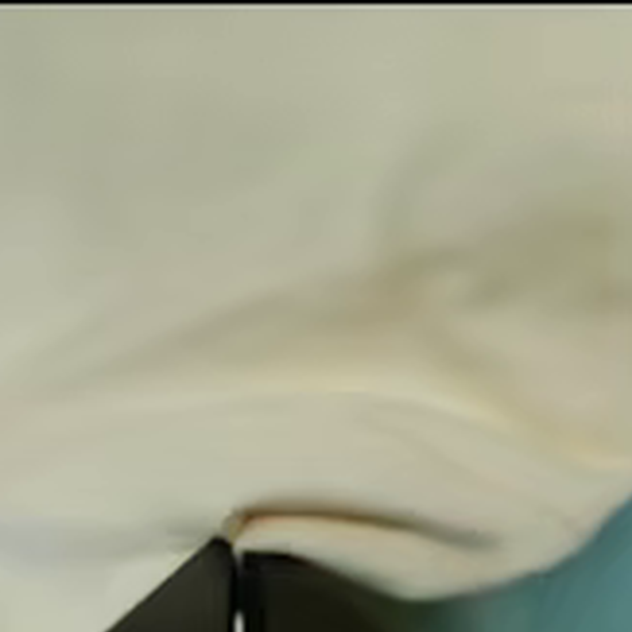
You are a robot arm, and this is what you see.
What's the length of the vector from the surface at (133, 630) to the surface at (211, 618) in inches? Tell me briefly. roughly 0.5 in
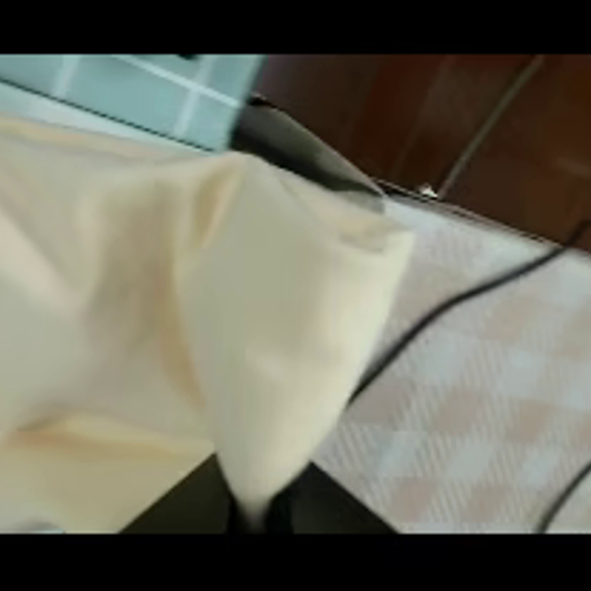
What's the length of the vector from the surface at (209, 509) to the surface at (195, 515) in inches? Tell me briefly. roughly 0.2 in
